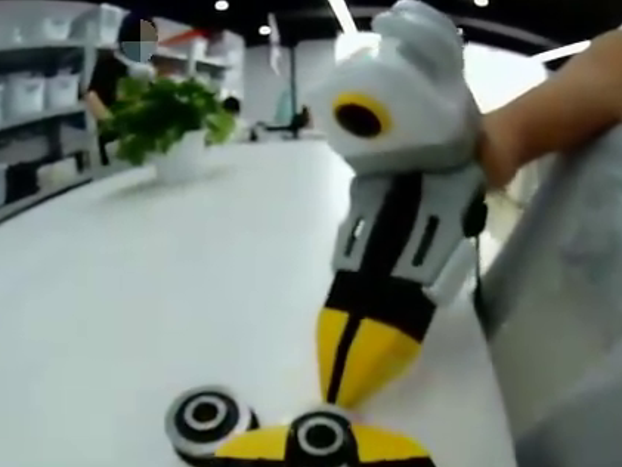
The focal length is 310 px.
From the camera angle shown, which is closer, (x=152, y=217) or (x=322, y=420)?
(x=322, y=420)

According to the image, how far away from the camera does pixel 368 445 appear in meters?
0.085

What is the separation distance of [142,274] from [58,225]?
0.418 meters

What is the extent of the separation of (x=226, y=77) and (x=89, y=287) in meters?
4.437

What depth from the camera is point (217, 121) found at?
740mm

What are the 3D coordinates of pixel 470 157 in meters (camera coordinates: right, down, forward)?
(0.078, -0.040, 0.139)

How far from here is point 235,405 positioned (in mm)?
128

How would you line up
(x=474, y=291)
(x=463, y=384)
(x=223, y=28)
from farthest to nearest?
(x=223, y=28)
(x=474, y=291)
(x=463, y=384)

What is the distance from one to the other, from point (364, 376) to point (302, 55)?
551.4 cm

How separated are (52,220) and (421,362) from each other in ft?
2.548

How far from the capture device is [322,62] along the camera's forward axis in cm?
468.5

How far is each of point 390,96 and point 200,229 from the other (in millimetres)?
343

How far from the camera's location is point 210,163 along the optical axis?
105.5cm

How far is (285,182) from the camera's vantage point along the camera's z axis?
0.674m

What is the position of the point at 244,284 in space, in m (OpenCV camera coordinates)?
(-0.059, 0.044, 0.271)

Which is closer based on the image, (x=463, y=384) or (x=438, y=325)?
(x=463, y=384)

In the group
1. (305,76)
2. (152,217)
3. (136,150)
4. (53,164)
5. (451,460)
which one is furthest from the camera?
(305,76)

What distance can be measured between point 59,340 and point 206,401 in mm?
170

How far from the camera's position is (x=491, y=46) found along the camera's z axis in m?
3.932

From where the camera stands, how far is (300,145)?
151.2 cm

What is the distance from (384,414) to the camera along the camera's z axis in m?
0.141

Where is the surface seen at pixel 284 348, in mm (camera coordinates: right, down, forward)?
(-17, 74, 194)
